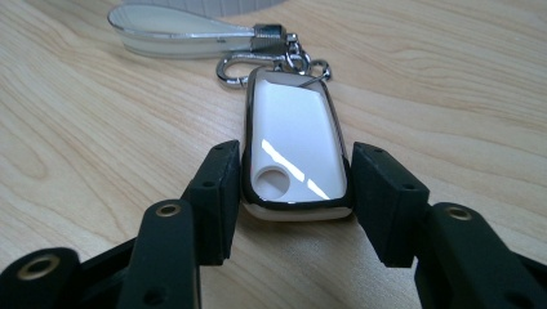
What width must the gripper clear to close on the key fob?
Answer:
I'd put it at 3.4 cm.
